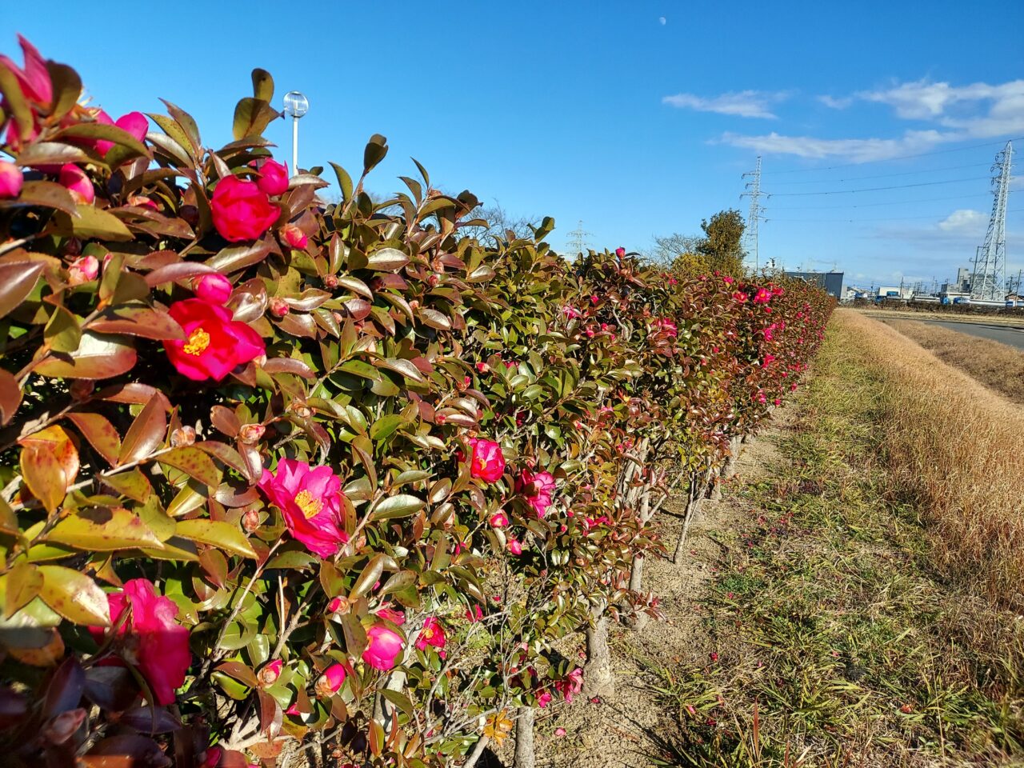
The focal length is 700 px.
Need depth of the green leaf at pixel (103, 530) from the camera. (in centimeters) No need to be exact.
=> 37 centimeters, roughly.
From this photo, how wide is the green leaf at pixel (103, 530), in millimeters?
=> I'd estimate 23 millimeters.
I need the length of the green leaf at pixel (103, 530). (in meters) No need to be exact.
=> My estimate is 0.06 meters.
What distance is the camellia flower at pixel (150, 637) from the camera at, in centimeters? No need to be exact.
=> That's 41 centimeters.
